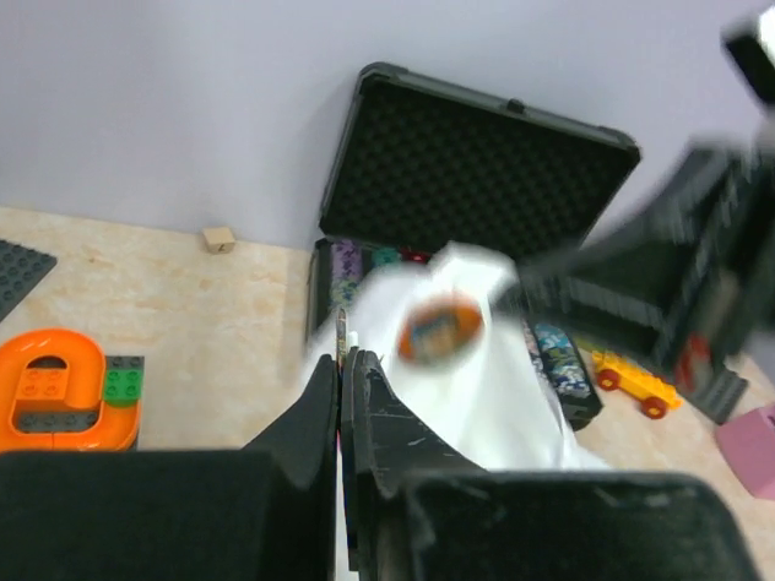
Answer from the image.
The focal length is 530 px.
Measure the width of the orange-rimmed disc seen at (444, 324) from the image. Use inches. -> Approx. 1 in
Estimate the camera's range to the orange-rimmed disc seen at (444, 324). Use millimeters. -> Approx. 239 mm
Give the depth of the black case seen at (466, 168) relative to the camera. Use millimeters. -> Approx. 603 mm
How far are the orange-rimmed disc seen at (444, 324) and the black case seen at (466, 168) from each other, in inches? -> Approx. 16 in
